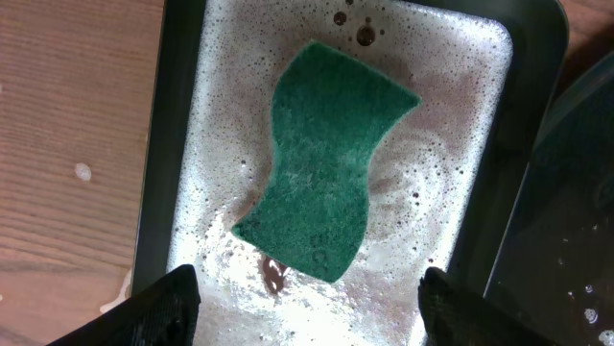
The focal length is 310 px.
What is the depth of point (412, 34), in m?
0.174
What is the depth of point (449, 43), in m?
0.174
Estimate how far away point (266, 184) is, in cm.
18.8
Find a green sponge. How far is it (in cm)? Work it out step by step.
Position in the image: (340, 105)
Opposite edges: (278, 261), (361, 63)
Apparent size = sqrt((361 - 278)**2 + (261 - 63)**2) = 215 px
Real size ~ 11.2 cm
Distance from the camera = focal length * real size / apparent size = 310 * 11.2 / 215 = 16.1 cm
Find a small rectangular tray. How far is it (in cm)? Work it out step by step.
Position in the image: (203, 246)
Opposite edges: (146, 172), (522, 172)
Apparent size = 522 - 146 = 376 px
Real size ~ 21.3 cm
Distance from the camera = focal length * real size / apparent size = 310 * 21.3 / 376 = 17.6 cm
